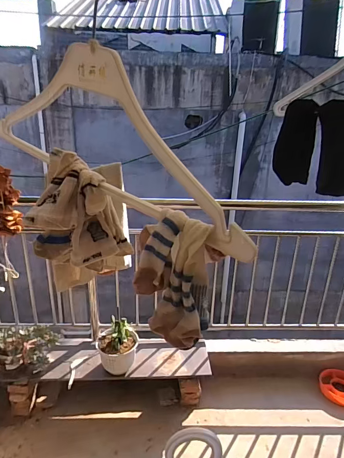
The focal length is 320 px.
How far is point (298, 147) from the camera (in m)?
0.571
